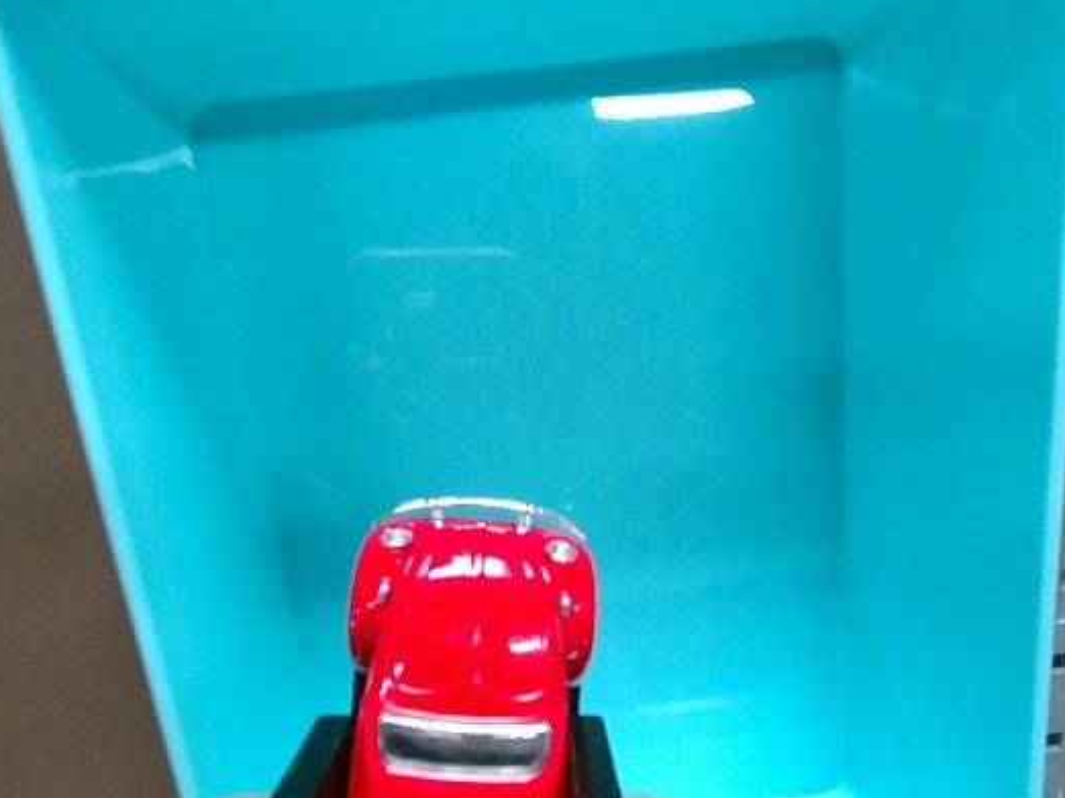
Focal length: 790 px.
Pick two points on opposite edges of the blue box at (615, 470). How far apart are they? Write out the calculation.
Real span ≈ 23.6 cm
Edges: (92, 470), (1063, 470)
Span in the image = 1063 - 92 = 971 px
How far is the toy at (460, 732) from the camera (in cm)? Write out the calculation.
Real span ≈ 3.6 cm
Edges: (358, 727), (568, 739)
Span in the image = sqrt((568 - 358)^2 + (739 - 727)^2) = 210 px
Distance = focal length * real span / span in the image = 790 * 3.6 / 210 = 13.5 cm
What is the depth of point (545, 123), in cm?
25.7
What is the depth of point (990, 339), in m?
0.209
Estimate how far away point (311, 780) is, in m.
0.133
